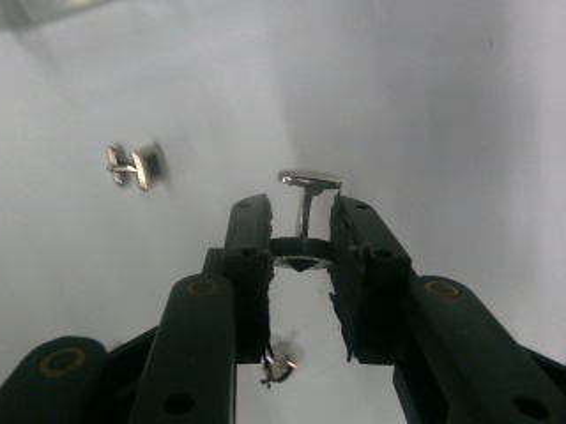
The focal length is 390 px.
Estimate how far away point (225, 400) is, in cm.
4.9
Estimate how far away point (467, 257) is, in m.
0.186
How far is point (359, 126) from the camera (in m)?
0.162
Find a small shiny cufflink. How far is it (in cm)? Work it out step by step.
Pixel: (140, 163)
Opposite edges: (108, 167), (161, 167)
Span in the image = 161 - 108 = 53 px
True span ≈ 2.2 cm
Depth = focal length * true span / span in the image = 390 * 2.2 / 53 = 16.2 cm
